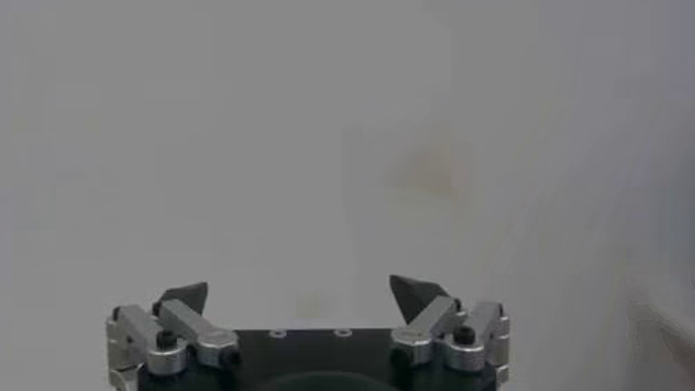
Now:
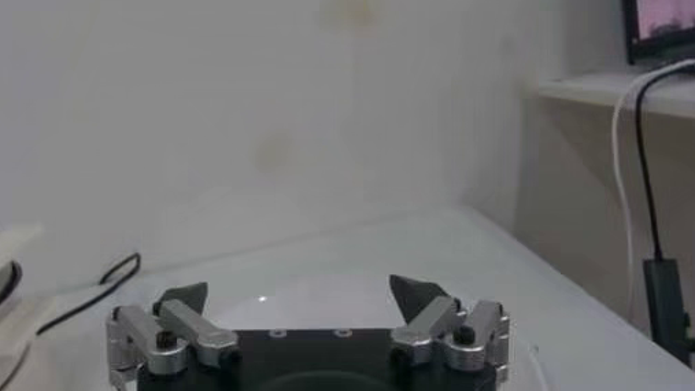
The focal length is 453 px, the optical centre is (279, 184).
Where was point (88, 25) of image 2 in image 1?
[136, 145]
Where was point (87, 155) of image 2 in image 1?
[109, 278]
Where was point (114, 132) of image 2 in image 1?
[142, 259]
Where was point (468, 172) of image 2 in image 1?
[552, 384]
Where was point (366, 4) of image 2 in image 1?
[451, 170]
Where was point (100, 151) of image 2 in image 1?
[124, 277]
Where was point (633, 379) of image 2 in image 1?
out of view
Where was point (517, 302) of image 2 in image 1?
out of view
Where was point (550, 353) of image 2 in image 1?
out of view
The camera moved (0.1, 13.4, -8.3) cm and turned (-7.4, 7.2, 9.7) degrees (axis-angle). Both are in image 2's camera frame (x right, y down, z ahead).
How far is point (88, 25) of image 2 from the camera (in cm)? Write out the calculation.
In image 1: (136, 145)
Lens distortion: small
Without the rotation = (136, 145) rotated by (7.4, -7.2, -9.7) degrees = (58, 113)
Parallax in y = 113 - 25 = 88 px
Pixels from centre = 113 - 184 = -71 px
Depth = (focal length * move down - pixels from centre * move ahead) / parallax = (453 * 13.4 - (-71) * (-8.3)) / 88 = (6070.2 - 589.3) / 88 = 5480.9 / 88 = 62.3 cm
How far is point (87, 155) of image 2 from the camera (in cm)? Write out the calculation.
In image 1: (109, 278)
Lens distortion: small
Without the rotation = (109, 278) rotated by (7.4, -7.2, -9.7) degrees = (60, 255)
Parallax in y = 255 - 155 = 100 px
Pixels from centre = 255 - 184 = 71 px
Depth = (focal length * move down - pixels from centre * move ahead) / parallax = (453 * 13.4 - 71 * (-8.3)) / 100 = (6070.2 - (-589.3)) / 100 = 6659.5 / 100 = 66.6 cm
